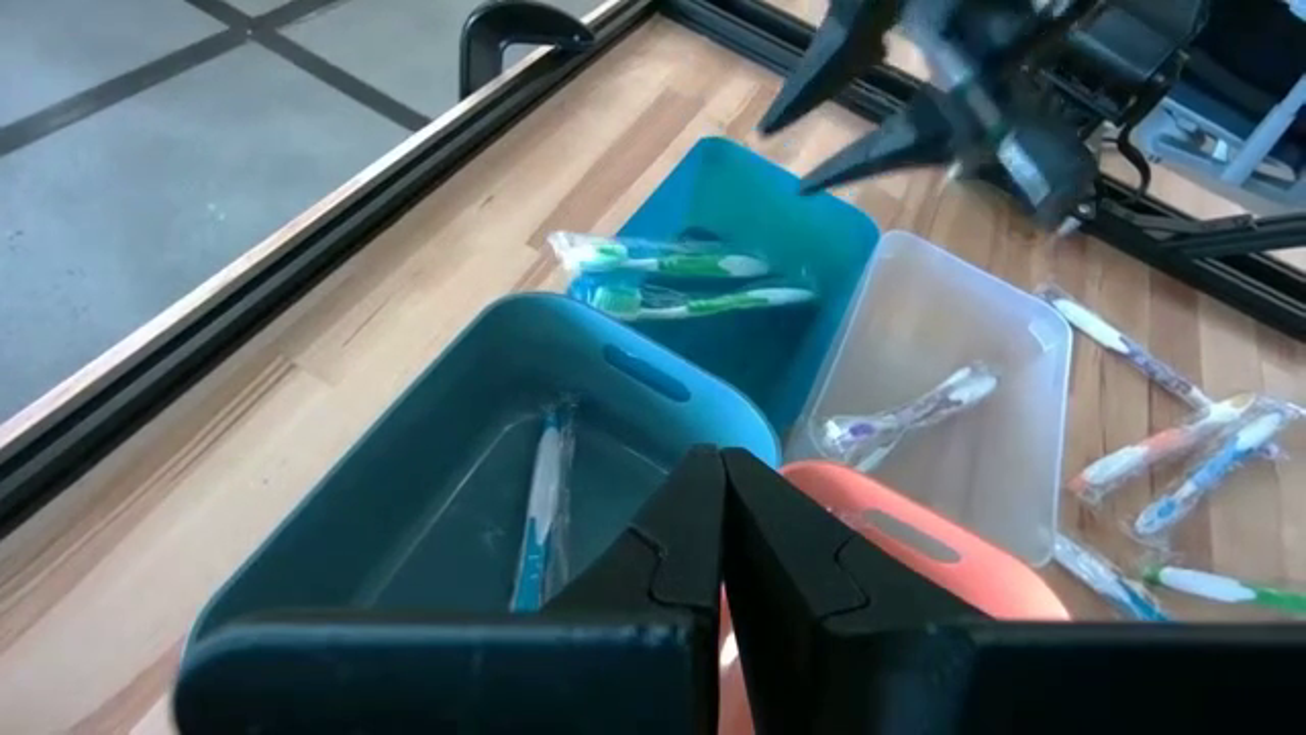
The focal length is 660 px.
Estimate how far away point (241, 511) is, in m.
0.291
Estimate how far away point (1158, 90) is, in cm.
49.5
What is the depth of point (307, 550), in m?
0.235
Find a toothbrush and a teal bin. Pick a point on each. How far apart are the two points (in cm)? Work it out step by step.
Toothbrush: at (1209, 584), depth ~ 38.5 cm
Teal bin: at (396, 540), depth ~ 29.0 cm
Gap in the image plane ~ 44.3 cm
Depth gap = 38.5 - 29.0 = 9.5 cm
Distance = sqrt(gap in the image plane**2 + depth gap**2) = sqrt(44.3**2 + 9.5**2) = 45.3 cm
